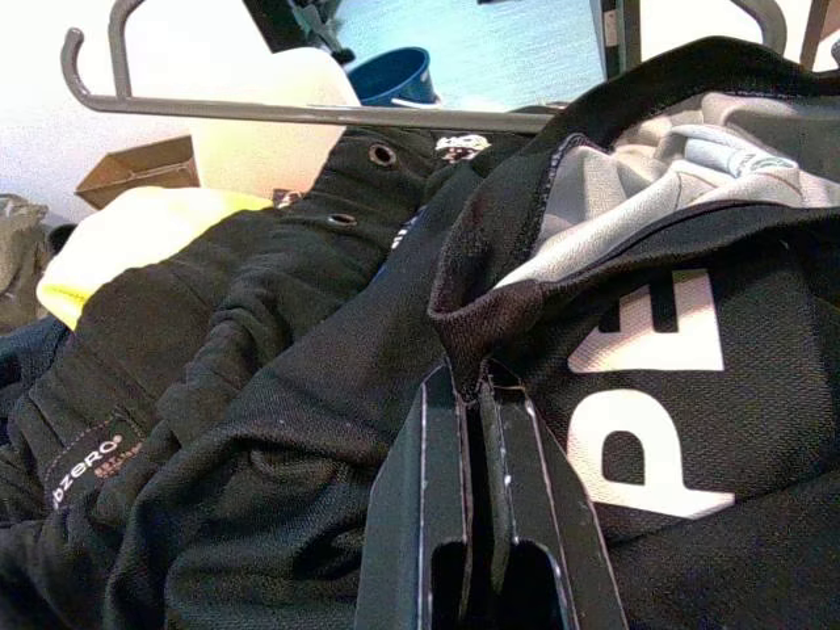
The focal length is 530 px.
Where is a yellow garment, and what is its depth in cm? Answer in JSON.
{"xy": [147, 223], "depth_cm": 24.4}
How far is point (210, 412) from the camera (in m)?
0.154
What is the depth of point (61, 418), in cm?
20.1
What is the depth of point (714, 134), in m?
0.133
